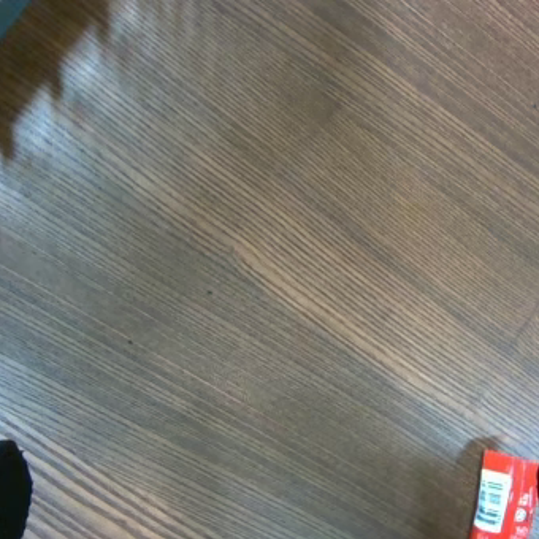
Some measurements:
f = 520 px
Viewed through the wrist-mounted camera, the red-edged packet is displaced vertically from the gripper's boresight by 7.0 inches down.
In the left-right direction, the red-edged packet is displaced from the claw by 5.1 inches right.
